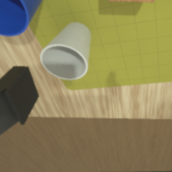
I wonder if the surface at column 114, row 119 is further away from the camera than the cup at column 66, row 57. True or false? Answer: True.
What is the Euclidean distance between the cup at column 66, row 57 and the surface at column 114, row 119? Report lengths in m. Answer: 1.758 m.
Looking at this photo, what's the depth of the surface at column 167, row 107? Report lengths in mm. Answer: 460 mm.
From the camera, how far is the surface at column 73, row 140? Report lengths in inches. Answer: 101.5 in.
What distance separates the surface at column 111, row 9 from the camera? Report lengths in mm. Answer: 284 mm.
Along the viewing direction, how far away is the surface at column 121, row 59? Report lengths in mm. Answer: 364 mm.
